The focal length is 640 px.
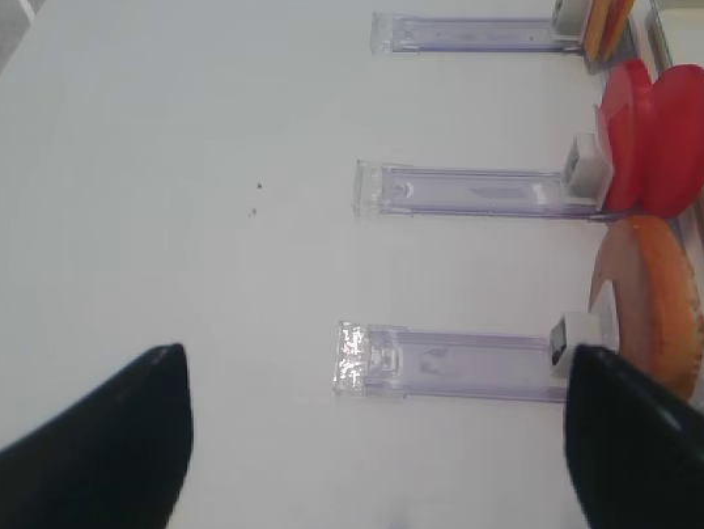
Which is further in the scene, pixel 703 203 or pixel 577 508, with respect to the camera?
pixel 703 203

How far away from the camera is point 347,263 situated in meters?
0.371

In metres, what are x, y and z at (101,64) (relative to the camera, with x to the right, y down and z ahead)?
(-0.189, -0.151, 0.484)

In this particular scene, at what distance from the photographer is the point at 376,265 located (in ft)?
1.210

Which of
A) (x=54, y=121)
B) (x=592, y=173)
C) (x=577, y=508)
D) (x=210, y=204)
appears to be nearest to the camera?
(x=577, y=508)

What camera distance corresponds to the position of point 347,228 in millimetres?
384

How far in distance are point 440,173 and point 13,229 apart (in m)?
0.266

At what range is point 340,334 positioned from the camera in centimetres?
34.7

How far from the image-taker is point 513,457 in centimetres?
30.6

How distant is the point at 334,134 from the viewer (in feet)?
1.398

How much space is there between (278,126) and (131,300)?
15.0cm

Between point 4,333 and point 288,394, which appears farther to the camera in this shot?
point 4,333

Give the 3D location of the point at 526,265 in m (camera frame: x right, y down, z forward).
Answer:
(0.099, 0.000, 0.361)

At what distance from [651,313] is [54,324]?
30.4cm

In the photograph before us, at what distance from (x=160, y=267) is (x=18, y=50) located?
0.257 meters

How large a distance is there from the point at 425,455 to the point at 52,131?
332mm

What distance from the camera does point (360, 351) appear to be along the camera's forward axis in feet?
1.120

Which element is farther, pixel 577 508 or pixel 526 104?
pixel 526 104

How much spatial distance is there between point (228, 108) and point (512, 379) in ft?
0.872

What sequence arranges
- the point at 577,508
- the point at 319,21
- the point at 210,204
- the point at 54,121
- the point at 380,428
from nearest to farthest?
the point at 577,508 < the point at 380,428 < the point at 210,204 < the point at 54,121 < the point at 319,21

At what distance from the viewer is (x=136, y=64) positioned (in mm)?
480

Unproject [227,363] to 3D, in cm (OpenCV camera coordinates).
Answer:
(-6.6, 5.2, 34.4)

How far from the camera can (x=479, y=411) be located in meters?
0.320
